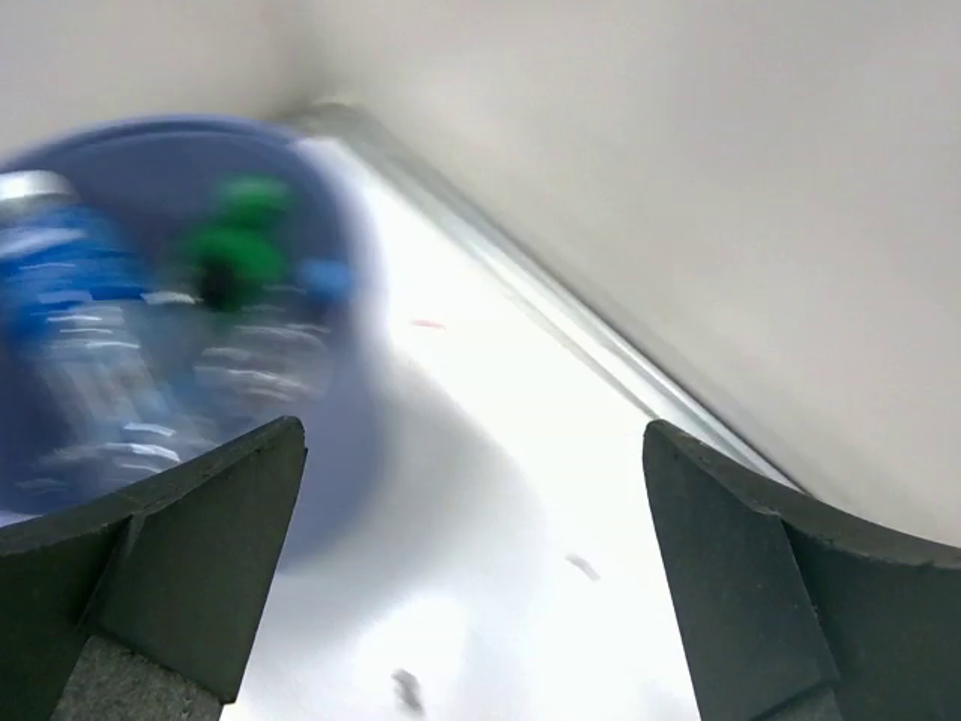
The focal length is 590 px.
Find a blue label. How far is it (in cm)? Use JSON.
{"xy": [65, 259], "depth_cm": 35.8}
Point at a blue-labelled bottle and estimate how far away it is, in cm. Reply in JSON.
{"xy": [78, 319], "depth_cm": 36.2}
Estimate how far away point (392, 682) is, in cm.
44.4
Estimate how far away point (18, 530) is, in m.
0.078
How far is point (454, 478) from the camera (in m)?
0.523
